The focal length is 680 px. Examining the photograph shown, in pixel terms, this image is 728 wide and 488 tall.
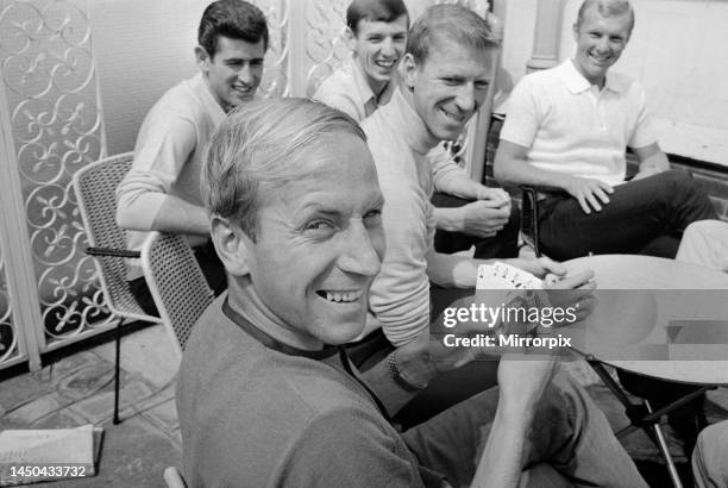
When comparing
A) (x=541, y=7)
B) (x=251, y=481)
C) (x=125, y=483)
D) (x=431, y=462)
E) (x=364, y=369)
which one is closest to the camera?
(x=251, y=481)

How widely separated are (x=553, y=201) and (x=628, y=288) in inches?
42.0

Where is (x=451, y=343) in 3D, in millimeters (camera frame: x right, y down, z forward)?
(223, 254, 1730)

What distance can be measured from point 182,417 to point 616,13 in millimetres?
3167

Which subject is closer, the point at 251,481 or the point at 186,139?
the point at 251,481

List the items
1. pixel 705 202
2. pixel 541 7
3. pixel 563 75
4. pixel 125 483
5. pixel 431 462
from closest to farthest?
pixel 431 462 < pixel 125 483 < pixel 705 202 < pixel 563 75 < pixel 541 7

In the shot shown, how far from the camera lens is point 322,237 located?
1096mm

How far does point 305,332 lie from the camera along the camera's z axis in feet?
3.78

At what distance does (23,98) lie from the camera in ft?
9.33

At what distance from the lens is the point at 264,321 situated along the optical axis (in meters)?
1.14

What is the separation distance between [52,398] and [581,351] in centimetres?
224

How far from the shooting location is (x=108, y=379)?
312cm

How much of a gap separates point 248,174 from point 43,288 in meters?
2.49

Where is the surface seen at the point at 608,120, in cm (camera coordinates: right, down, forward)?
(132, -66, 366)

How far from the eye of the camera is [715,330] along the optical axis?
2.16 meters

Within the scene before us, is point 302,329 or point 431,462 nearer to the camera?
point 302,329

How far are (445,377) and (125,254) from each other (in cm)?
116

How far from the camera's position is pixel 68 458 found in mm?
2535

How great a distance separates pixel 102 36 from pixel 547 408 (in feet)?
8.37

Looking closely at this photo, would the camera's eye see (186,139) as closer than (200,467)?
No

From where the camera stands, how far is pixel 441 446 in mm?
1548

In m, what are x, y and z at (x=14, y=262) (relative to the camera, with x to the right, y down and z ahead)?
(-1.52, 0.08, 2.95)

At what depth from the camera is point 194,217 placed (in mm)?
2301
